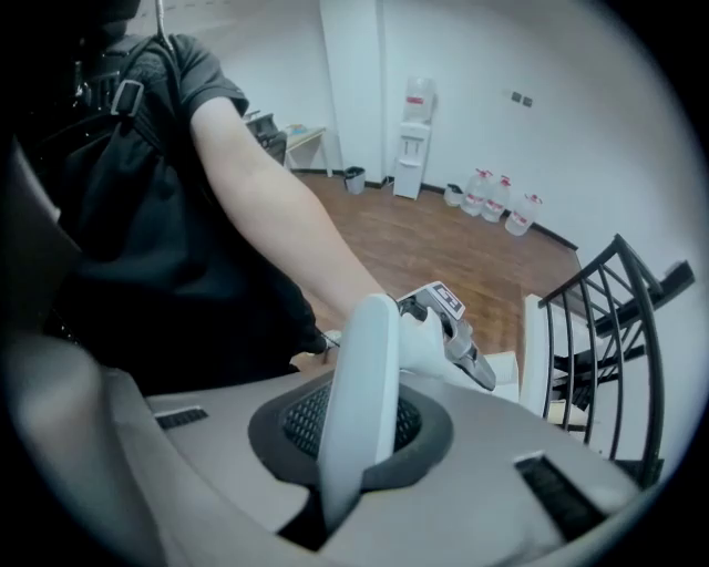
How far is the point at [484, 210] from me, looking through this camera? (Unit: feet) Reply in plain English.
5.2 ft or so.
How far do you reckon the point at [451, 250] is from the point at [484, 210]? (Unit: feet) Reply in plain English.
Straight line: 2.7 ft.
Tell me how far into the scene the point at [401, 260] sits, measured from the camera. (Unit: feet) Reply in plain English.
The point at [401, 260] sits about 4.8 ft away.
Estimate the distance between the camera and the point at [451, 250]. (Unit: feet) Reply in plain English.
About 4.8 ft from the camera.
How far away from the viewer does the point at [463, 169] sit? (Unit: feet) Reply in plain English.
It's about 5.0 ft away.
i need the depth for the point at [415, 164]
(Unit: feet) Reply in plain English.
That's 5.0 ft.
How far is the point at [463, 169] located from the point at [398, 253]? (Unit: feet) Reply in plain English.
4.4 ft or so.
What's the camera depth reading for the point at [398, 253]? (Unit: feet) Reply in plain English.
Roughly 5.0 ft.
